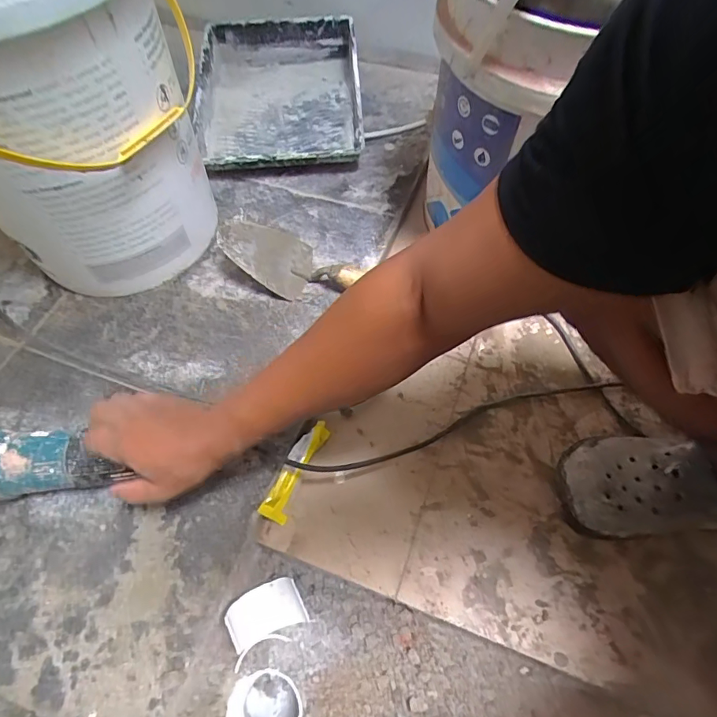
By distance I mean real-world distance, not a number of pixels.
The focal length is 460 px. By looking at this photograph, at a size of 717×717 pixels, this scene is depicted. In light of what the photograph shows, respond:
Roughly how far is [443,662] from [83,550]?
393 mm

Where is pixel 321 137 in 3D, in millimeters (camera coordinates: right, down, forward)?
(-61, -367, 758)

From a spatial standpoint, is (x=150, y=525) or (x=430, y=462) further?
(x=430, y=462)

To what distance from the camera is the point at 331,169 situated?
0.735 metres

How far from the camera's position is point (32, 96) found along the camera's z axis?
39.5 centimetres

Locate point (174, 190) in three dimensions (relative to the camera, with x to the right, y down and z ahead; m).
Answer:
(-0.227, -0.207, 0.562)

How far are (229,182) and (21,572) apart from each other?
0.571 metres

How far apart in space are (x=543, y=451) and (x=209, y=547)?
1.282 feet

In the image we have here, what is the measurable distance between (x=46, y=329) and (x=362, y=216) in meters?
0.462

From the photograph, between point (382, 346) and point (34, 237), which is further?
point (34, 237)

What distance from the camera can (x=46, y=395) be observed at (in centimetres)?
55.5

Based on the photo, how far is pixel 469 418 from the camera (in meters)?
0.561

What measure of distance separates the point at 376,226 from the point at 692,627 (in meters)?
0.606

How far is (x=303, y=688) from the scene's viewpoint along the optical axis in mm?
482

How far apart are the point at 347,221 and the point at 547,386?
37.4cm

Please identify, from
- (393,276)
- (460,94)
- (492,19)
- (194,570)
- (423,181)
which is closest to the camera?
(393,276)

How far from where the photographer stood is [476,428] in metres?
0.558

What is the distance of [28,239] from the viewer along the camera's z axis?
53.1cm

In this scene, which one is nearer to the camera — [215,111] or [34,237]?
[34,237]

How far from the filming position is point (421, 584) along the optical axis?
0.476 metres

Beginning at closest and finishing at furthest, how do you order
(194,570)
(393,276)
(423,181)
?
1. (393,276)
2. (194,570)
3. (423,181)

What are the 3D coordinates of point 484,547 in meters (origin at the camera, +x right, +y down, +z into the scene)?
(0.136, 0.205, 0.493)

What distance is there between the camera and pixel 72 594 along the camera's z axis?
1.485 feet
